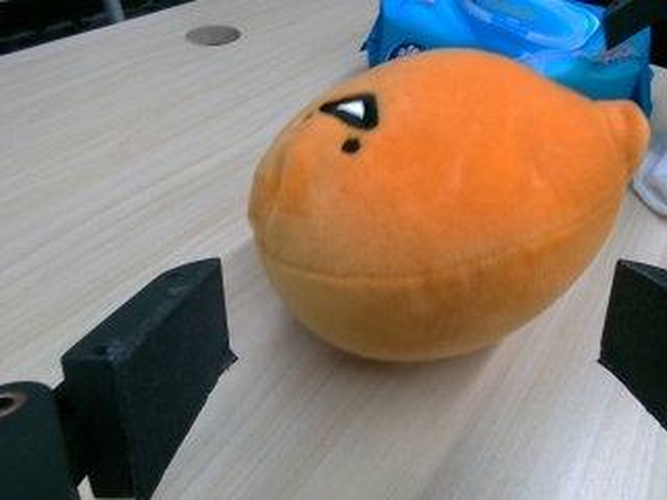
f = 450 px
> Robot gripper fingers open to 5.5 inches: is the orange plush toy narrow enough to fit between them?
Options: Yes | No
Yes
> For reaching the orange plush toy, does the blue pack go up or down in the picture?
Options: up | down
down
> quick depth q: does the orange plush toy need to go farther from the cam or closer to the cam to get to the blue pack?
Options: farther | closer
farther
